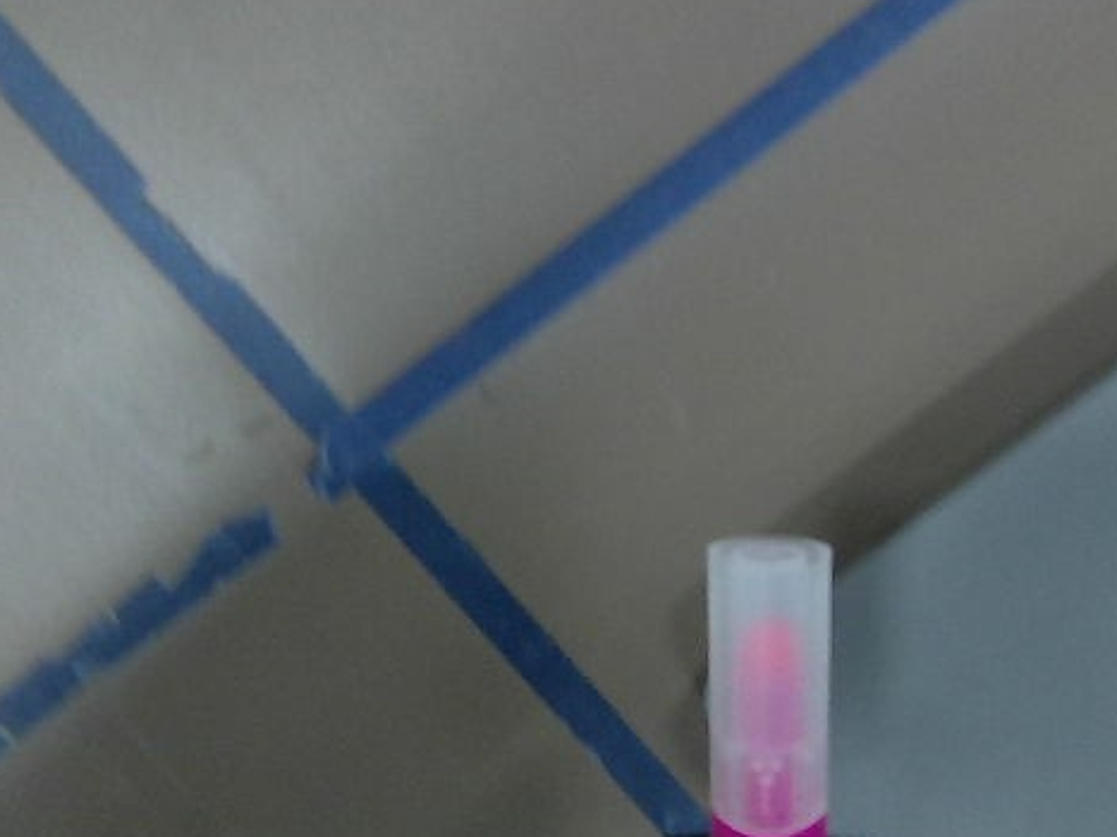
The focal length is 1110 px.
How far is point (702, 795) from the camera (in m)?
0.237
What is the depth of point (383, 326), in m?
0.218
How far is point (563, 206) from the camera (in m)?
0.216
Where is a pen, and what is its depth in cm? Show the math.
Pixel: (766, 582)
Edge pixels: (713, 808), (826, 808)
Size in pixels = 826 - 713 = 113 px
Physical size: about 1.5 cm
Depth = focal length * physical size / size in pixels = 1110 * 1.5 / 113 = 14.7 cm
